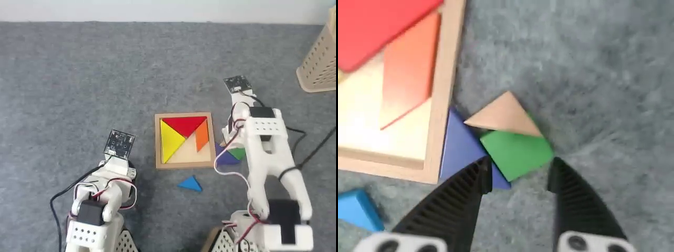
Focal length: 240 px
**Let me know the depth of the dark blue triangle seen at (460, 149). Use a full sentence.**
The dark blue triangle seen at (460, 149) sits 148 millimetres from the camera.

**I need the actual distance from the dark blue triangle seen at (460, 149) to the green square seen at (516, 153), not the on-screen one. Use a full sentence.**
The Euclidean distance from the dark blue triangle seen at (460, 149) to the green square seen at (516, 153) measures 35 millimetres.

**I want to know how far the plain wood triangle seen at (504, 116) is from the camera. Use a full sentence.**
The range from the camera to the plain wood triangle seen at (504, 116) is 140 millimetres.

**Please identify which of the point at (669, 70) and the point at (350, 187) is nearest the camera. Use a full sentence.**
Weighing the point at (669, 70) against the point at (350, 187) for camera distance, the nearer is the point at (669, 70).

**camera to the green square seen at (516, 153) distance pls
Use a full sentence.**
The range from the camera to the green square seen at (516, 153) is 149 millimetres.

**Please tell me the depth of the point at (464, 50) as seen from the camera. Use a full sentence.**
Relative to the camera, the point at (464, 50) sits at a depth of 138 millimetres.

